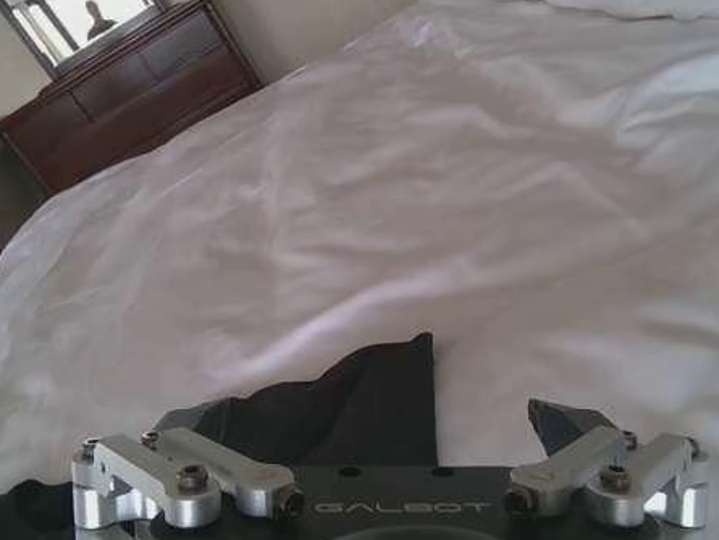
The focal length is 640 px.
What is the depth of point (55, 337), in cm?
71.3
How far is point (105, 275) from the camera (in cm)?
82.9
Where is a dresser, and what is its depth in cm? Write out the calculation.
Location: (180, 68)
Endpoints: (21, 158), (231, 38)
Size in pixels = sqrt((231 - 21)**2 + (158 - 38)**2) = 242 px
True size ~ 112.0 cm
Distance from the camera = focal length * true size / size in pixels = 640 * 112.0 / 242 = 296.2 cm
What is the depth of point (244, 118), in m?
1.262
